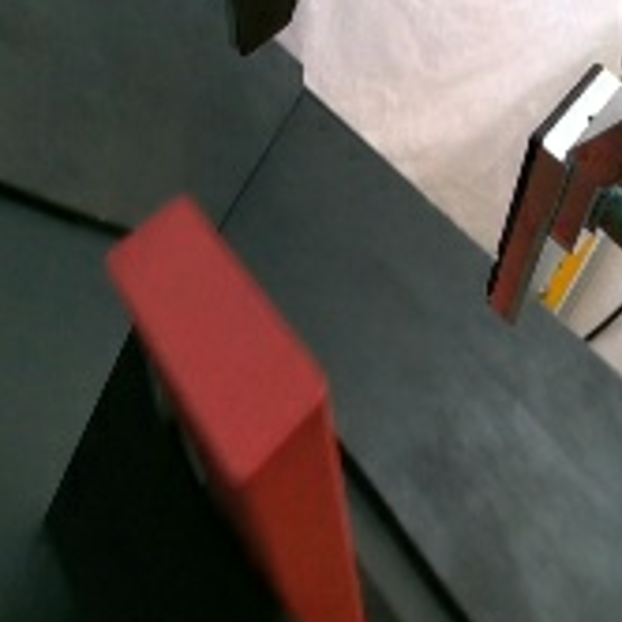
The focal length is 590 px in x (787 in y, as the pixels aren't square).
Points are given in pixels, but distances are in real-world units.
**How long would a straight line from the spot at (69,234) to the spot at (541,222) be? Roughly is fine. Answer in a sentence.**
They're about 0.36 m apart.

**delta depth the spot at (578,470) vs the spot at (200,256)? Roughly is fine. Tell me briefly.**
Approximately 0.25 m.

**Which is farther from the spot the photo was taken from, the spot at (541,222) or the spot at (95,309)? Answer in a sentence.**
The spot at (95,309) is farther.

**Say the depth of the spot at (342,192). Roughly is fine. Tell me briefly.**
0.55 m.

